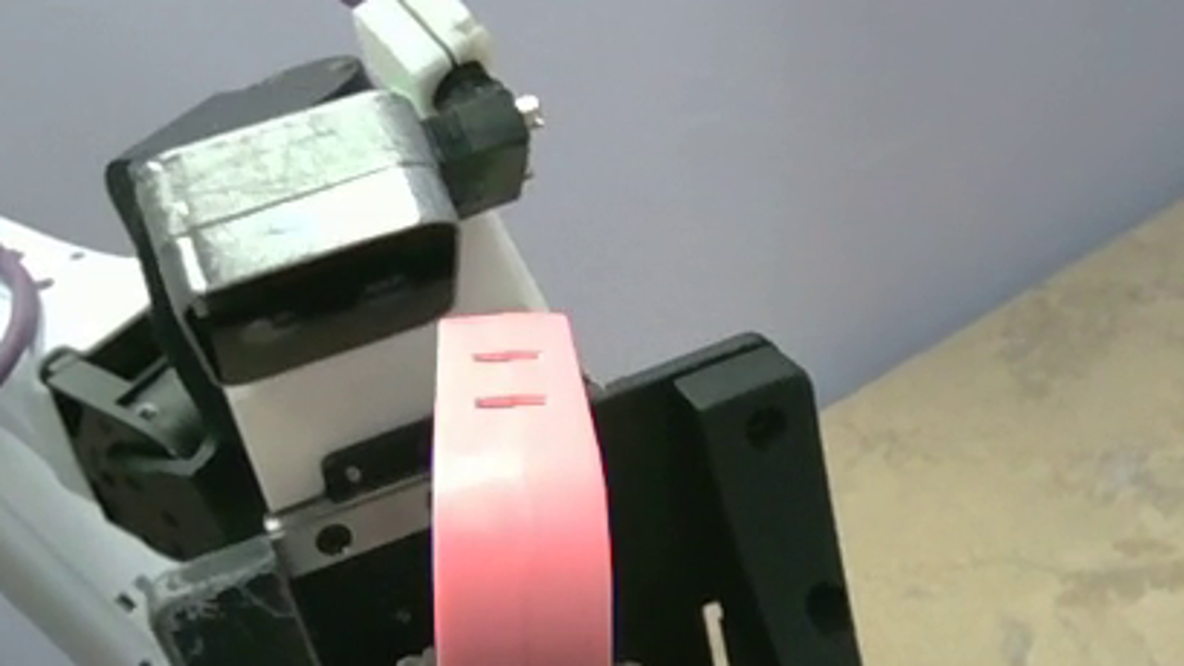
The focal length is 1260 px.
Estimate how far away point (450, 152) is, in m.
0.192
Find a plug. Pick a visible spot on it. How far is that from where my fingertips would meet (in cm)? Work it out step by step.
Where the fingertips would meet: pixel (534, 639), depth ≈ 14.8 cm
Plug: pixel (510, 574), depth ≈ 11.4 cm
Ahead = object depth − fingertip depth = 11.4 − 14.8 = -3.4 cm
Right of the fingertips ≈ -0.2 cm
Down from the fingertips ≈ -1.2 cm
Total distance = √(ahead² + right² + down²) = √((-3.4)² + (-0.2)² + (-1.2)²) = 3.6 cm
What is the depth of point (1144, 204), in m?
0.828
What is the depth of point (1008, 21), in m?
0.779
